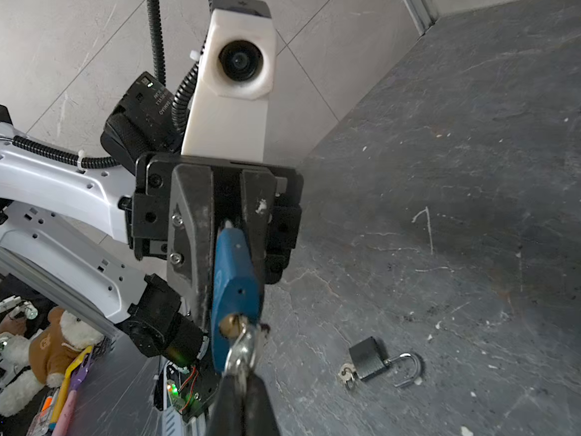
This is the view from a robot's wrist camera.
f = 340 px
**Need to know if the point at (525, 282) is further from the camera than the point at (225, 400).**
Yes

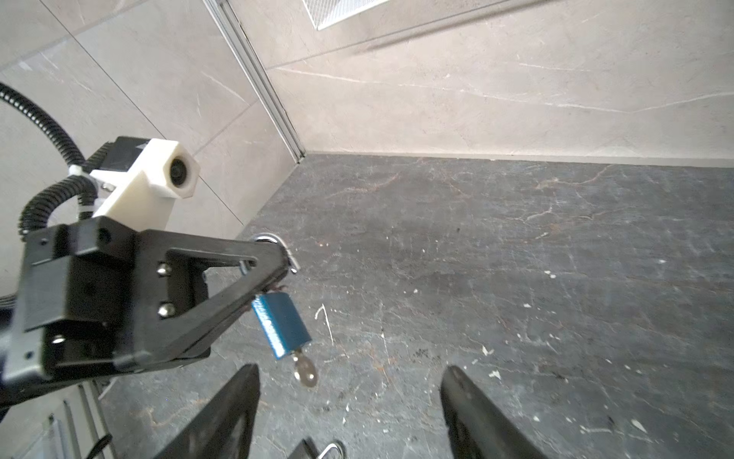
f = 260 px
**Need to know if the point at (539, 389) is further from the camera than the point at (231, 154).**
No

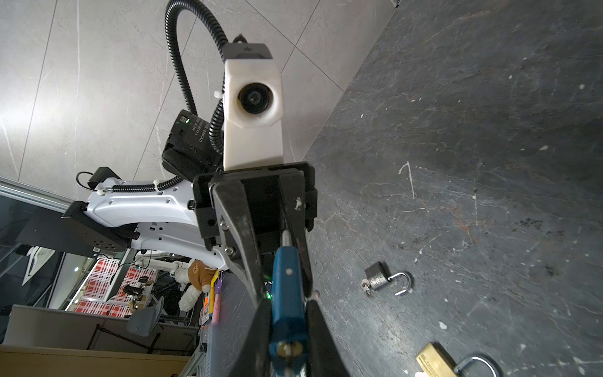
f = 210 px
**Need to know if the point at (427, 183) is further from the camera than the point at (504, 234).**
Yes

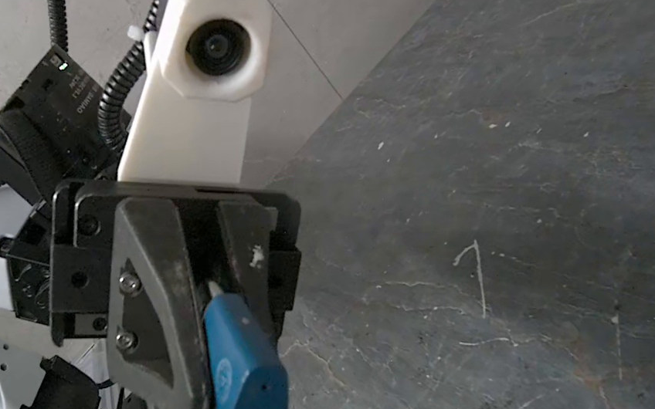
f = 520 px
**Need to know if the point at (434, 296) is further from the camera than the point at (71, 93).**
Yes

